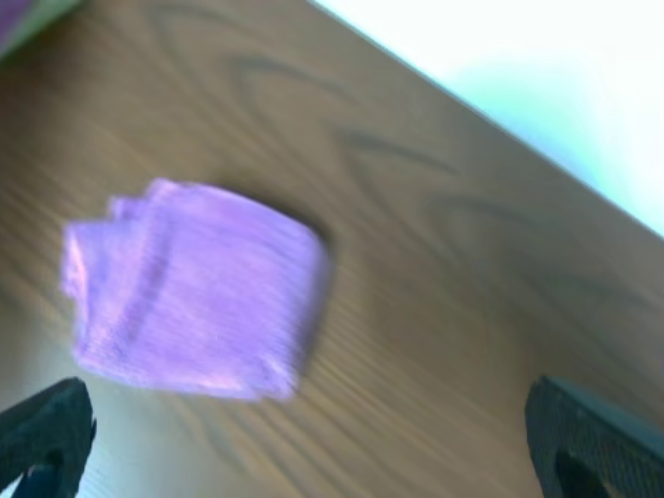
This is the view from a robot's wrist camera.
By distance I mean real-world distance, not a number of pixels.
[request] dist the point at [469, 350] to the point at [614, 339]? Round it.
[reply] 13 centimetres.
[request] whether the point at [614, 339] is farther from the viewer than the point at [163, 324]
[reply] Yes.
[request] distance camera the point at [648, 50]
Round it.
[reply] 32 centimetres.
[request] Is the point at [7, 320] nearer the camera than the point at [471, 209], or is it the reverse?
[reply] The point at [7, 320].
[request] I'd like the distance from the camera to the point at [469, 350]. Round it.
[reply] 36 centimetres.
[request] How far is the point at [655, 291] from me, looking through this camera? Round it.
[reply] 41 centimetres.
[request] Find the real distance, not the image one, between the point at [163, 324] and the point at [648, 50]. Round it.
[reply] 38 centimetres.
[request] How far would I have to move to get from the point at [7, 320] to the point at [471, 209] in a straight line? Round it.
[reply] 36 centimetres.
